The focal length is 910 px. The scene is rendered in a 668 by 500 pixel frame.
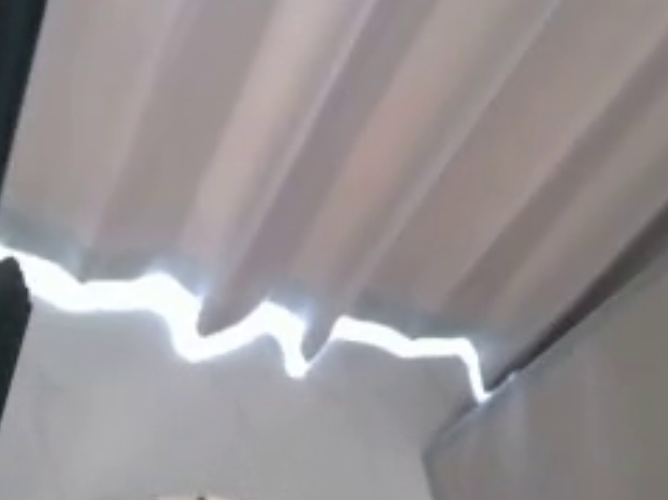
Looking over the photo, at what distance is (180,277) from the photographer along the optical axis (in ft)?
4.74

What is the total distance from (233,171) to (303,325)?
1.173 ft

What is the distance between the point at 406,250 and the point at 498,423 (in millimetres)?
312

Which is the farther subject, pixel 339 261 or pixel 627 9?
pixel 339 261

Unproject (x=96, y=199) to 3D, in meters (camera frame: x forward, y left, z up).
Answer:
(1.293, 0.343, 0.071)

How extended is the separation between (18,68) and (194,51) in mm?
735

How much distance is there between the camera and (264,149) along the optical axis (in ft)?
4.16

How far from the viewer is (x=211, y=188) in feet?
4.32

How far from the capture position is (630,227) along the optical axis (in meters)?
1.44

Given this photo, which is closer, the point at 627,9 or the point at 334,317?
the point at 627,9

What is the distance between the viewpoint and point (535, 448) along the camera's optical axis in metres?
1.36

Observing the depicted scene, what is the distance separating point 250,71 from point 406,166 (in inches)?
10.82

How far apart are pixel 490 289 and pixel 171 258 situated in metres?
0.53

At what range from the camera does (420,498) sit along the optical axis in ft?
4.80

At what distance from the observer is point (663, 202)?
1.40 meters

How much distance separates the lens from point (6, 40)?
0.40 meters

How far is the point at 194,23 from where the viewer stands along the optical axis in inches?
43.43

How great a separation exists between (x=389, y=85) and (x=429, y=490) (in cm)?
68.5

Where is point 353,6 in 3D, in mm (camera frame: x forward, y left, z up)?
(1105, -22, 290)

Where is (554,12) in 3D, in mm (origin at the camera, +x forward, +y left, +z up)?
(1139, -270, 290)
